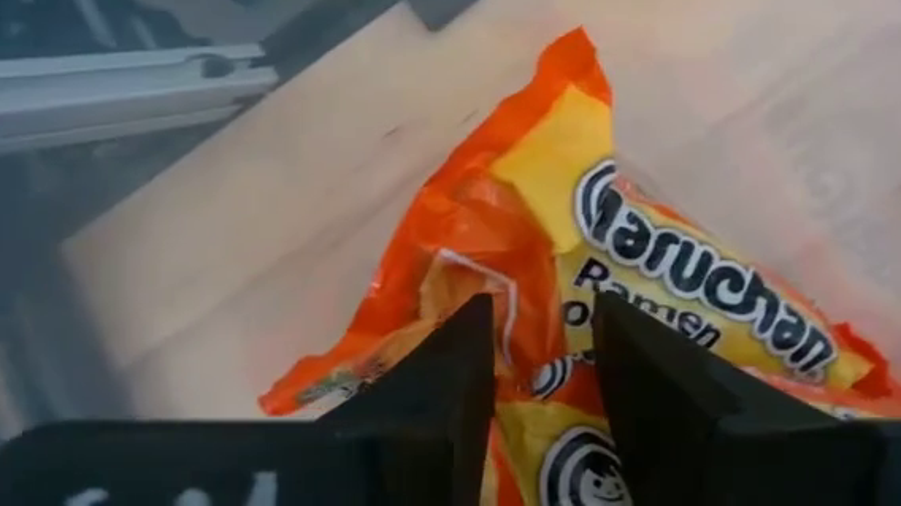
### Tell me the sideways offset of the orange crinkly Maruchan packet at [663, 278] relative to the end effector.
right: 2.2 centimetres

